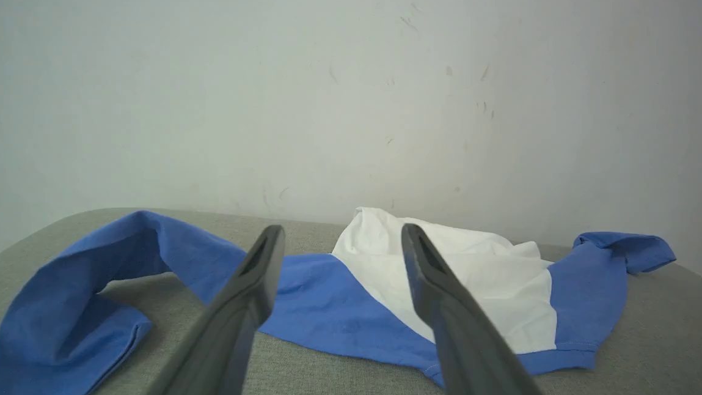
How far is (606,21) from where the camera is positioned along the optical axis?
19.12 inches

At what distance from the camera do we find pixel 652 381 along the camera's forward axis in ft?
0.841

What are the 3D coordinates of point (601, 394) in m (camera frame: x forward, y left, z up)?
(0.241, -0.208, -0.164)

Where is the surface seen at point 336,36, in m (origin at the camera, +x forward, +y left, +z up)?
(0.501, 0.024, 0.270)

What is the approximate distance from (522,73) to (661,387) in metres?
0.475

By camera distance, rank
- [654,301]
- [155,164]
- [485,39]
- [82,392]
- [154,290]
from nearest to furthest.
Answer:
[82,392]
[154,290]
[654,301]
[485,39]
[155,164]

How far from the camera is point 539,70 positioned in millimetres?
518

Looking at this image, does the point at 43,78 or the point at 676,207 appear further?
the point at 676,207

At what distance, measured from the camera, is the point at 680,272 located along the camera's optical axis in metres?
0.492

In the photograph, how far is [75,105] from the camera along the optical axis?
54.1cm

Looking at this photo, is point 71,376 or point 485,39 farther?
point 485,39

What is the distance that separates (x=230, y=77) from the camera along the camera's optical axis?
0.527m

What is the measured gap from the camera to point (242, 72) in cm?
52.3

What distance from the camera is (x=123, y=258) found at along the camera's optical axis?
0.270 m

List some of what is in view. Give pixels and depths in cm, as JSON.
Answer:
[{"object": "garment", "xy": [489, 284], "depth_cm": 33.8}, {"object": "pale wall", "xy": [355, 87], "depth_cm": 53.3}]

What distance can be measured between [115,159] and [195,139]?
17.2 cm

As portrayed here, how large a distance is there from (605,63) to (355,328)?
623mm

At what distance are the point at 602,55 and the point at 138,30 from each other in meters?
0.803
